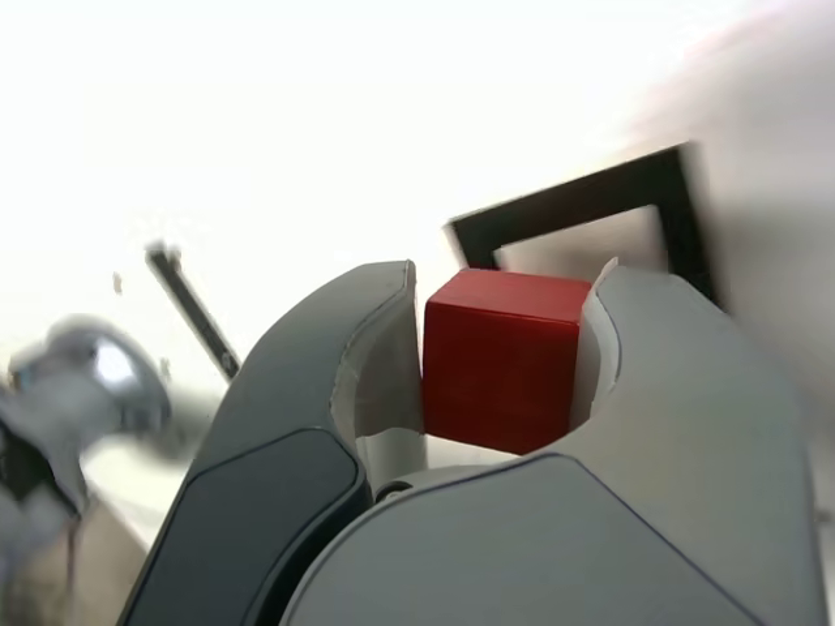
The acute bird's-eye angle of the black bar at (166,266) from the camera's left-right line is 64°.
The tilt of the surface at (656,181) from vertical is 90°.
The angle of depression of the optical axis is 53°.
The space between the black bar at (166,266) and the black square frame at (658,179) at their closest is 17 cm.
